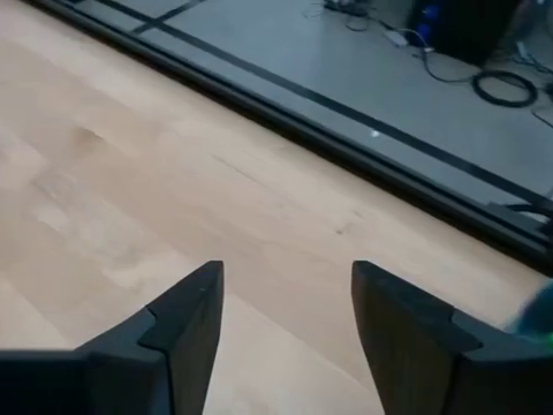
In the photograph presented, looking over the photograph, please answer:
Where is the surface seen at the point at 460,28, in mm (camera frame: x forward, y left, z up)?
(2062, -985, 965)

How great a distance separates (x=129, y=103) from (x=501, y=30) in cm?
220.0

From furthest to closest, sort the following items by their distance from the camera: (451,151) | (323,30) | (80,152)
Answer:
(323,30)
(451,151)
(80,152)

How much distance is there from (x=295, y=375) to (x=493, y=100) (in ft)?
6.872

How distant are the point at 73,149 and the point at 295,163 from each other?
8.27 inches

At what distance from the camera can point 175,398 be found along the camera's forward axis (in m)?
0.063

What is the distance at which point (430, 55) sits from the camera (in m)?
2.136

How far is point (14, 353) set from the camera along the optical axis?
1.37 inches

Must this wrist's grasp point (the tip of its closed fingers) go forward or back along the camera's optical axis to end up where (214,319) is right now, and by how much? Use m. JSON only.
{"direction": "back", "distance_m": 0.019}

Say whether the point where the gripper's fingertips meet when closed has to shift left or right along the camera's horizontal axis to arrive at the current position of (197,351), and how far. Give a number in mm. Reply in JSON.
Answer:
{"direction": "left", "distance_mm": 20}

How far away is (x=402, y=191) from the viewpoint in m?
0.332

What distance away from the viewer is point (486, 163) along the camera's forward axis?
5.368 feet

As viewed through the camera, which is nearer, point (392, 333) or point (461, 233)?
point (392, 333)

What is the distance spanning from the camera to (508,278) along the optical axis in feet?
0.968

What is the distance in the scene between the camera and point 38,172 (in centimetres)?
31.8

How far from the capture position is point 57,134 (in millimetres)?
348

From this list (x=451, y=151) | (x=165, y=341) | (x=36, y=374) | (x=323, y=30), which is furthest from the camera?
(x=323, y=30)

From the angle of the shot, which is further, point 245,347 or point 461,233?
point 461,233

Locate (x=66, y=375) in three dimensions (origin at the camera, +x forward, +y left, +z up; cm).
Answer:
(3.5, 2.1, -1.6)

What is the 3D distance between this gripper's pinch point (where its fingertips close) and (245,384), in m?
0.154

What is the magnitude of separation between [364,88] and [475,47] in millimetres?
700

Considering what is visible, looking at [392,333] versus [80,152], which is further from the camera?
[80,152]

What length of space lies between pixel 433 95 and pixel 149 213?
1.927 metres

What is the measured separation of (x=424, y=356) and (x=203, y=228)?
0.803ft

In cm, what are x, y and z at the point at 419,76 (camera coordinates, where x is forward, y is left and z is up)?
(200.9, -75.0, 68.9)

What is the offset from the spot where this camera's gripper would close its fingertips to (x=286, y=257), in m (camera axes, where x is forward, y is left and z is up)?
(0.179, -0.003, -0.020)

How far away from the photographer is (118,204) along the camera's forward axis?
1.001 feet
